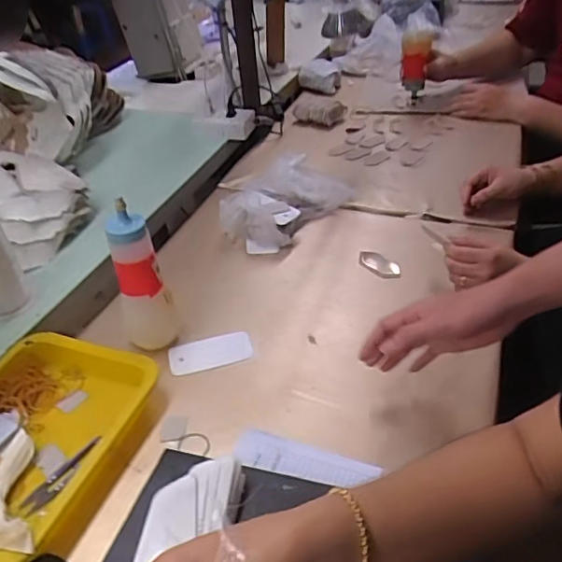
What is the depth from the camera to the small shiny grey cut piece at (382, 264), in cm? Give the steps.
Opposite edges: (359, 254), (400, 276)
True size across the view ≈ 7.0 cm
Size in the image = √((400 - 359)² + (276 - 254)²) = 47 px
Focal length ≈ 540 px
Distance = focal length × true size / size in the image = 540 × 7.0 / 47 = 80.4 cm
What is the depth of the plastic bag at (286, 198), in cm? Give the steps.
Opposite edges: (231, 238), (321, 172)
True size across the view ≈ 19.0 cm
Size in the image = √((321 - 231)² + (238 - 172)²) = 112 px
Distance = focal length × true size / size in the image = 540 × 19.0 / 112 = 91.6 cm
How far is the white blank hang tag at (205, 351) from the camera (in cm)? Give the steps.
Opposite edges: (169, 363), (251, 343)
True size across the view ≈ 10.8 cm
Size in the image = √((251 - 169)² + (363 - 343)²) = 84 px
Distance = focal length × true size / size in the image = 540 × 10.8 / 84 = 69.4 cm
